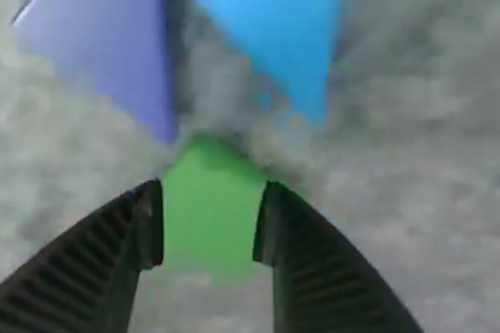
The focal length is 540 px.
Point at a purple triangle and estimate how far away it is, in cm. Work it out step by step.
Location: (93, 16)
Edges: (16, 17), (162, 3)
Apparent size = sqrt((162 - 16)**2 + (17 - 3)**2) = 147 px
True size ~ 3.3 cm
Depth = focal length * true size / apparent size = 540 * 3.3 / 147 = 12.1 cm
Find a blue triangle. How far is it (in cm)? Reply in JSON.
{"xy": [277, 12], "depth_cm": 11.5}
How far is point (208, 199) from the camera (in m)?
0.14
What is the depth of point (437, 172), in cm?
14.2
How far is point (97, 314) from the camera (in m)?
0.09
